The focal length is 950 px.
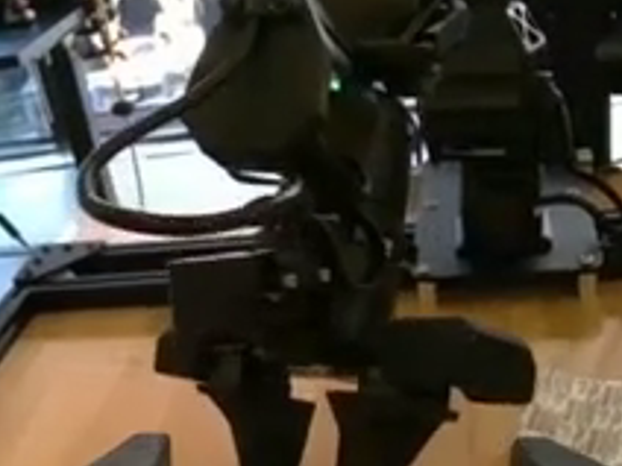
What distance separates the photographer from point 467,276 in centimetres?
65.5

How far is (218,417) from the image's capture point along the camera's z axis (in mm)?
576

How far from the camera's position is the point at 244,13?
1.259ft

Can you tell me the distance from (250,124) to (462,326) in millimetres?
112

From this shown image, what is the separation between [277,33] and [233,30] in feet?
0.066

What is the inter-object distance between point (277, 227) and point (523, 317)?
0.271 metres

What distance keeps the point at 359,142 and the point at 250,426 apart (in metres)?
0.141

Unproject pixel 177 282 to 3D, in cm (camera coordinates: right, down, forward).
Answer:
(-5.7, 2.1, 39.8)

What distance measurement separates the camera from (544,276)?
64.7 cm

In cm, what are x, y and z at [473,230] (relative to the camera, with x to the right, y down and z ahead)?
(11.1, -0.1, 66.6)

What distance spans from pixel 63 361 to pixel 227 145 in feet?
1.141

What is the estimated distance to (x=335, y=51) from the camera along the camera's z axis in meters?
0.382

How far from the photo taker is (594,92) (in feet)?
3.059

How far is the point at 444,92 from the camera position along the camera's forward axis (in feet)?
2.000

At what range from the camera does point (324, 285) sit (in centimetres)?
40.0

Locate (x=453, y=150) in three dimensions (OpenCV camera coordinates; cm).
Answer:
(9.3, -5.3, 64.2)

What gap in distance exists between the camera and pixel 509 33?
1.958ft
